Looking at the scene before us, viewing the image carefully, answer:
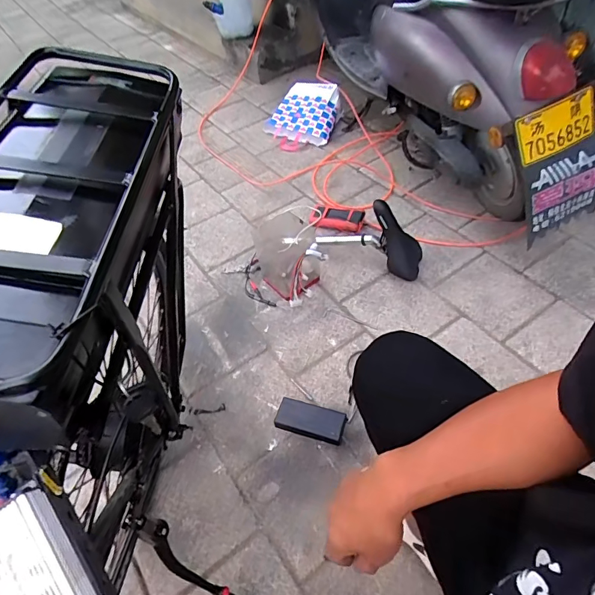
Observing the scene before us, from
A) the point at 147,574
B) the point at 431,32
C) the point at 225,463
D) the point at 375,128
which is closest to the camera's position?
the point at 147,574

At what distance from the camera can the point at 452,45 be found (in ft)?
3.434

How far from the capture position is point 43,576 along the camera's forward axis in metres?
0.291

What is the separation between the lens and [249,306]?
130.2 cm

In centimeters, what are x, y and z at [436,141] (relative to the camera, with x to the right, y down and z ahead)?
(44.7, -50.1, 137.4)

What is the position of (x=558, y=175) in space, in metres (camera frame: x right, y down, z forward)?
(0.677, -0.315, 1.110)

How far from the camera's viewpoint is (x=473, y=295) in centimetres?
125.9

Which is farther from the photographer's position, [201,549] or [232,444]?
[232,444]

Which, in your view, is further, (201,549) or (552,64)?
(552,64)

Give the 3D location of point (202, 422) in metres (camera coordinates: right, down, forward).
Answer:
(-0.238, 0.311, 1.068)

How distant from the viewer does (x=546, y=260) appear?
130.3 cm

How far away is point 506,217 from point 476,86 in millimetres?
477

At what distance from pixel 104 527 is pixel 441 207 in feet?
4.534

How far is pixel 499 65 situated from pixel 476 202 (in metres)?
0.492

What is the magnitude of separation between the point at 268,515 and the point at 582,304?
102.3 cm

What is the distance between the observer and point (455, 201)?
4.809ft

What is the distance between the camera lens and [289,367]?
1158mm

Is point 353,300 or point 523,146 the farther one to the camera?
point 353,300

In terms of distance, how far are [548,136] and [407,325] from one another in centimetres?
59.6

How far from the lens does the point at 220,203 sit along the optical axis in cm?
161.2

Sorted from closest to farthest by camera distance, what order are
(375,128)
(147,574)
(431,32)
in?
(147,574) → (431,32) → (375,128)

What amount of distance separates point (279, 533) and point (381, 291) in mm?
715

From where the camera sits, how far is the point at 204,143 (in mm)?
1871
